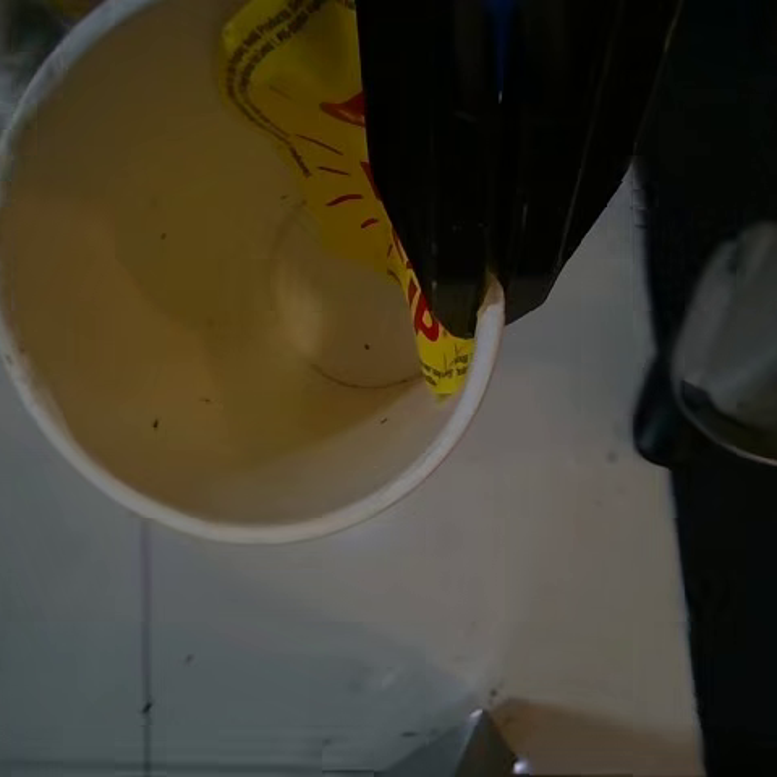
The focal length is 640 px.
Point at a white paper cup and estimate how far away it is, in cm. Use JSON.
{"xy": [222, 371], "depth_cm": 15.3}
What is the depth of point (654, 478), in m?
0.600
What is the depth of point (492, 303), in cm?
8.6
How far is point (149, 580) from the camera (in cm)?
69.3
